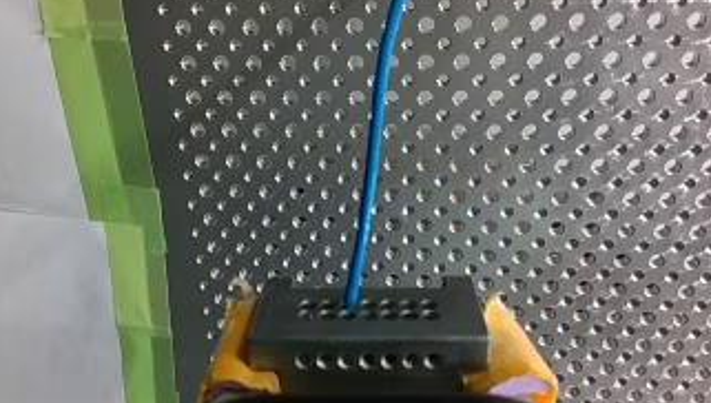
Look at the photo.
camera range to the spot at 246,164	16.5in
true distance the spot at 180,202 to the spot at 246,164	2.1in
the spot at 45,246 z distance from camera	18.3in
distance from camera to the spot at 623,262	16.2in
